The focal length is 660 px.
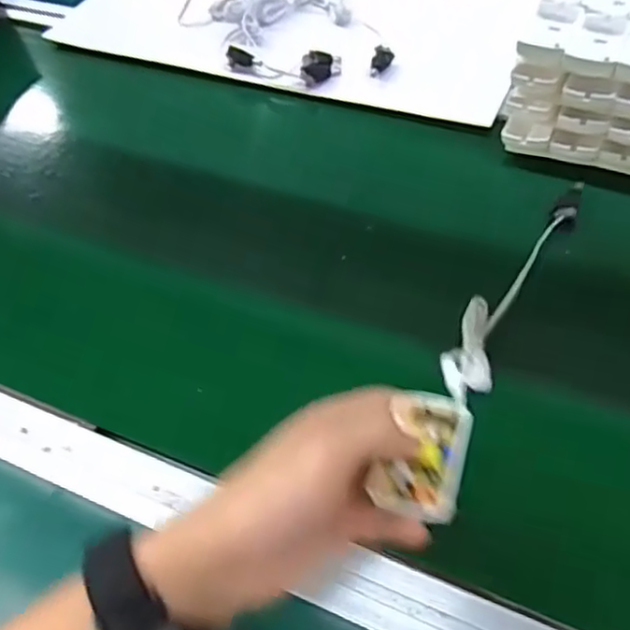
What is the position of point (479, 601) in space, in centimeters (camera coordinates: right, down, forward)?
(9.2, 15.9, 35.9)

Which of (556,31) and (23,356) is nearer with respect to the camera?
(556,31)

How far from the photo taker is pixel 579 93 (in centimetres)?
52.5

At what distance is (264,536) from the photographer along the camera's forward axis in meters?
0.286

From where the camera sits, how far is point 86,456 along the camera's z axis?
0.448 meters

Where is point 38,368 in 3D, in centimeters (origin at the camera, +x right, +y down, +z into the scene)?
(-35.6, 7.1, 87.1)

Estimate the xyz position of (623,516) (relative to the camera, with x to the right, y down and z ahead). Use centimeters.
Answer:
(21.9, 14.3, 45.7)

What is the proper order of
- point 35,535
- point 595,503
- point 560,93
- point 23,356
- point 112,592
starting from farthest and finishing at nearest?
point 23,356 → point 560,93 → point 595,503 → point 35,535 → point 112,592

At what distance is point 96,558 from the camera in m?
0.283

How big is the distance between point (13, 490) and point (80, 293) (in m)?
0.492

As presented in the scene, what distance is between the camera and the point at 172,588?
0.910 feet

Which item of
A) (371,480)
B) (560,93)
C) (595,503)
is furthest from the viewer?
(560,93)

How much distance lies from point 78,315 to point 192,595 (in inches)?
26.26

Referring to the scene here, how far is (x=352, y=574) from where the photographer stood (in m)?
0.368

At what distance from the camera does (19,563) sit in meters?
0.409

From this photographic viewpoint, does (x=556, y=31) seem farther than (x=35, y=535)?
Yes

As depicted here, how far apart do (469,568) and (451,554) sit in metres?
0.017

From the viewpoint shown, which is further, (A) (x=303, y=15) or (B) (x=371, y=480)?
(A) (x=303, y=15)

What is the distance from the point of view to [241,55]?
0.687m

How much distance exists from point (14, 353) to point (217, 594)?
2.243 ft

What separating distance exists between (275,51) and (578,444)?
0.479 m

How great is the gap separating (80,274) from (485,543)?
62.8cm

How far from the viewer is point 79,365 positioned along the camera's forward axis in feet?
2.880
